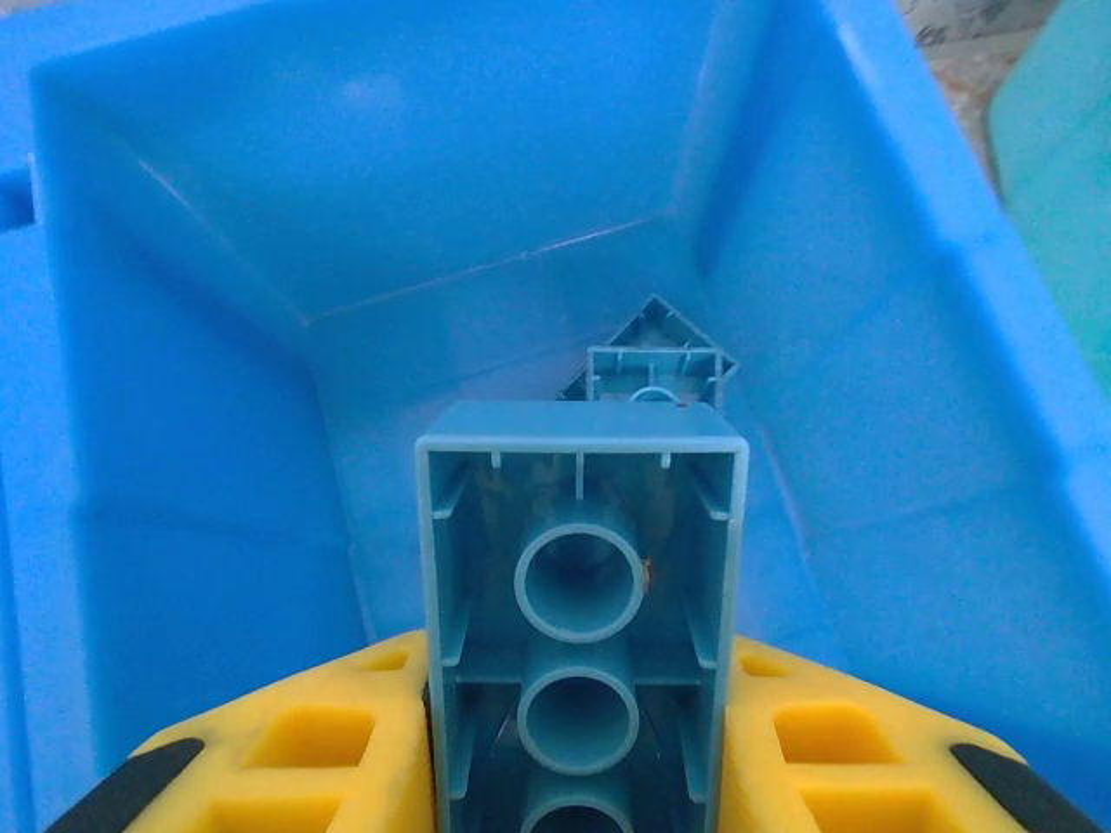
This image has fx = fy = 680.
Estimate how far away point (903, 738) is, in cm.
6.2
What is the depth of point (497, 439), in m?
0.066
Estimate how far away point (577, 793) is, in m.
0.075
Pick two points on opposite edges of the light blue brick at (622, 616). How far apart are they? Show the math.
True span: about 3.0 cm
Edge pixels: (429, 616), (731, 616)
Span in the image = 731 - 429 = 302 px
